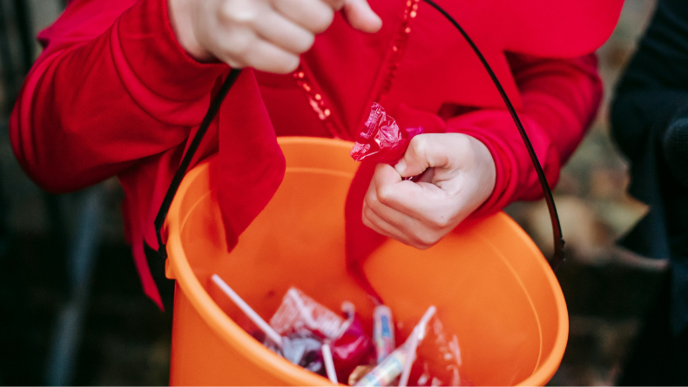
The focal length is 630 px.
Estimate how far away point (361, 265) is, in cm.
37.2
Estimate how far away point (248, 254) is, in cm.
35.3
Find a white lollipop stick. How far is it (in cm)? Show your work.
Pixel: (248, 311)
Opposite edges: (212, 274), (281, 344)
Span in pixels = sqrt((281 - 212)^2 + (344 - 274)^2) = 98 px
Actual span: about 5.2 cm
Depth = focal length * actual span / span in pixels = 630 * 5.2 / 98 = 33.4 cm
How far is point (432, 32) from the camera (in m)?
0.342
